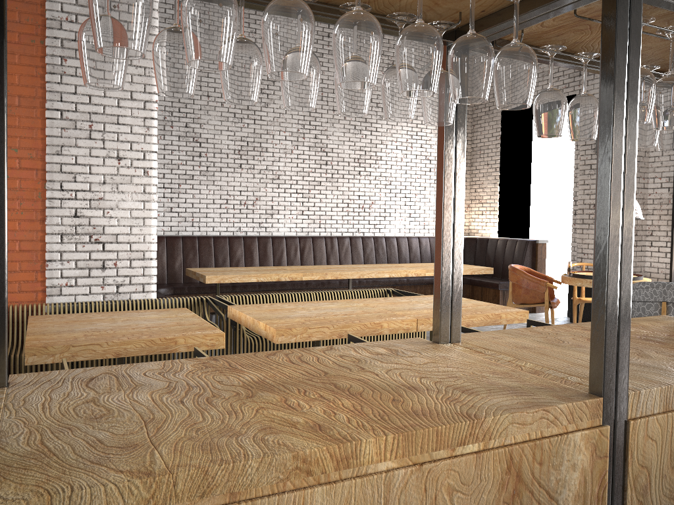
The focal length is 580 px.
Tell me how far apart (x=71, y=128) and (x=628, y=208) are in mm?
4348

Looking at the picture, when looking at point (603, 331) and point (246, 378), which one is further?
point (246, 378)

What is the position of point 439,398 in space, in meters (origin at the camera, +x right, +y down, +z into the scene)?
(0.21, 0.33, 1.22)

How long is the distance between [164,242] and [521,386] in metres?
7.19

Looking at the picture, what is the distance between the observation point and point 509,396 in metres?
1.25

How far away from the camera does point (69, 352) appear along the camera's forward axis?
293cm

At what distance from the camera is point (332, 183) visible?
31.5ft

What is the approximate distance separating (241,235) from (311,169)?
1587mm

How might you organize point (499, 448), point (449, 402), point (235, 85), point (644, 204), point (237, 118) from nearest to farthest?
1. point (499, 448)
2. point (449, 402)
3. point (235, 85)
4. point (644, 204)
5. point (237, 118)

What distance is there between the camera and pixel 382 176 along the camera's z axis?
10012 mm

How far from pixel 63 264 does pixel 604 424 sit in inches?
169

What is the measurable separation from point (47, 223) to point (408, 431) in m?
4.24

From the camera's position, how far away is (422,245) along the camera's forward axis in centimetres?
985

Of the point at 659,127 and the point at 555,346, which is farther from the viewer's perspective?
the point at 555,346

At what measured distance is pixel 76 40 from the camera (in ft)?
15.0

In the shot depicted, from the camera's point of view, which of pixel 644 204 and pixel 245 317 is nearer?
pixel 245 317

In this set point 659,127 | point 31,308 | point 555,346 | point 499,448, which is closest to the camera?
point 499,448

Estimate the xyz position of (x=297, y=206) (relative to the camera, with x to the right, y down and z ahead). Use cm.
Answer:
(-64, -54, 931)

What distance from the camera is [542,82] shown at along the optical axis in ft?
30.5

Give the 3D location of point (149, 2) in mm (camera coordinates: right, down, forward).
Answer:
(-304, -388, 949)

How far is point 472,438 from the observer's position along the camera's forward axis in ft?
3.59

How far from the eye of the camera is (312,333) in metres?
3.54

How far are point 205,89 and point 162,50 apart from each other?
772 centimetres
